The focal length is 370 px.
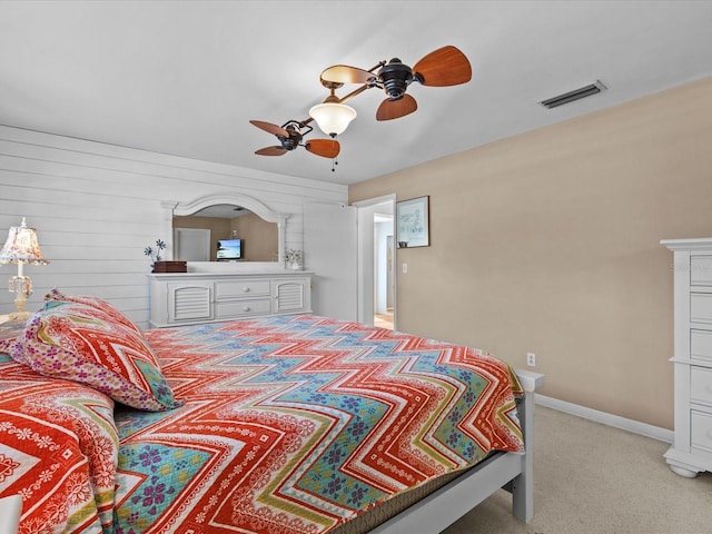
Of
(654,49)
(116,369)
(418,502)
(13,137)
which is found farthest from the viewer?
(13,137)

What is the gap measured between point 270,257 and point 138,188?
168cm

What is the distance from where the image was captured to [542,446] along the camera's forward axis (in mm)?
2441

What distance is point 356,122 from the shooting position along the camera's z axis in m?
3.13

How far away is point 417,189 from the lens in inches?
175

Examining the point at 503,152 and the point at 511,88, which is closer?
the point at 511,88

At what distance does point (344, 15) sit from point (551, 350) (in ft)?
9.73

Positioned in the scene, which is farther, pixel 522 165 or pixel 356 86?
pixel 522 165

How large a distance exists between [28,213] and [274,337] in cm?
284

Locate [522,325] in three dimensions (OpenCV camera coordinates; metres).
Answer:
(1.53, 0.54, 3.37)

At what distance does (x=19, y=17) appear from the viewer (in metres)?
1.83

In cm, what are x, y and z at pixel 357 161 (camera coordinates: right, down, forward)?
(2, -124, 429)

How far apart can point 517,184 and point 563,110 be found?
2.34 feet

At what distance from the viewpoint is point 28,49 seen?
82.3 inches

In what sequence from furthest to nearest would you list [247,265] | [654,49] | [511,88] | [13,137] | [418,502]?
[247,265] > [13,137] > [511,88] > [654,49] > [418,502]

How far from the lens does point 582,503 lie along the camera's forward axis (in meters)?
1.86

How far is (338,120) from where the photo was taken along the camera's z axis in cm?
222

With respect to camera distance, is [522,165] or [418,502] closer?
[418,502]

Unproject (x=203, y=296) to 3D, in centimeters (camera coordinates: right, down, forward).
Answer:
(-162, 31, 387)

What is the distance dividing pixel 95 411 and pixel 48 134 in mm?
3646

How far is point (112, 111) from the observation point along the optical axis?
2.91 m

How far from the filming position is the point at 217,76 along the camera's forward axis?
2385 mm

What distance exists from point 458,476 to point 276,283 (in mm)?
3310
